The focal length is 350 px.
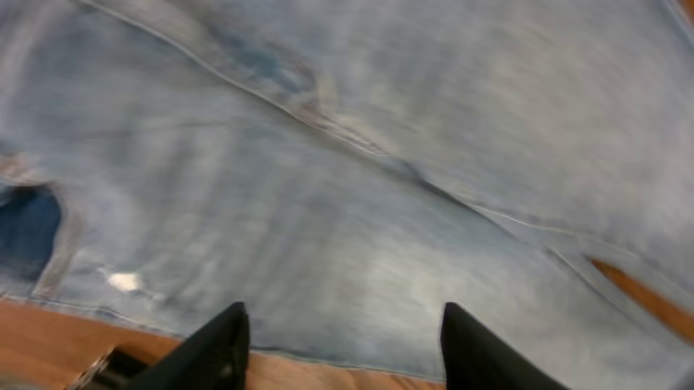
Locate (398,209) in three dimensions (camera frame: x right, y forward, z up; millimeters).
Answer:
(40, 279, -10)

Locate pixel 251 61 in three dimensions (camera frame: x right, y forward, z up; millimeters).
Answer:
(-58, 212, 82)

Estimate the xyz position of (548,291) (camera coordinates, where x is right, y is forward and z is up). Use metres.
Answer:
(0.211, 0.368, -0.101)

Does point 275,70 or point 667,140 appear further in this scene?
point 667,140

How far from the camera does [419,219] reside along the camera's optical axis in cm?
28.8

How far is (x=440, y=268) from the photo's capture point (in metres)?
0.315

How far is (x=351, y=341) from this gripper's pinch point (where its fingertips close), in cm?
24.8

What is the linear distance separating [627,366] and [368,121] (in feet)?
1.696

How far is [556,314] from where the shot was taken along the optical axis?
0.387 meters

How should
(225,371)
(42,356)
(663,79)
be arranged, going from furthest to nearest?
(663,79) > (42,356) > (225,371)

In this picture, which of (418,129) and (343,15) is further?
(418,129)

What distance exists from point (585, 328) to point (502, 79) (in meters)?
0.332

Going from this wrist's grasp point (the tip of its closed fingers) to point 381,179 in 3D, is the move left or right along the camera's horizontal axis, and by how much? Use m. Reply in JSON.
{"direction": "right", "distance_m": 0.026}

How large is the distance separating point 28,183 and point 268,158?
0.461ft

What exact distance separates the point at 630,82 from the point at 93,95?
0.394 metres

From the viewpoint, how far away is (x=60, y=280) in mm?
233

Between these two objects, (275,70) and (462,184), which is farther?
(462,184)

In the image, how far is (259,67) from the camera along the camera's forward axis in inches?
8.44

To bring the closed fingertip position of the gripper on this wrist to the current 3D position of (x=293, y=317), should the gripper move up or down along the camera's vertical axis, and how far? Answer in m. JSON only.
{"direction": "down", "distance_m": 0.068}

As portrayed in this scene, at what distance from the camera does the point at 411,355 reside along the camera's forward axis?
0.350 m

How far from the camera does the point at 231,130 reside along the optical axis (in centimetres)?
22.4

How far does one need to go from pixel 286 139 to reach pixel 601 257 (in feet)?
1.157

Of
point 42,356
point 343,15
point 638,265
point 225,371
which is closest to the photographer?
point 225,371

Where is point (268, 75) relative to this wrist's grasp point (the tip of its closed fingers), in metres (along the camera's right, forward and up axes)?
(-0.048, 0.122, 0.109)

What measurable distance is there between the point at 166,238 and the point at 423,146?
0.194 m

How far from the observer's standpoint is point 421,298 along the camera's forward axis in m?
0.323

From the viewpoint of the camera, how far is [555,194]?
317 millimetres
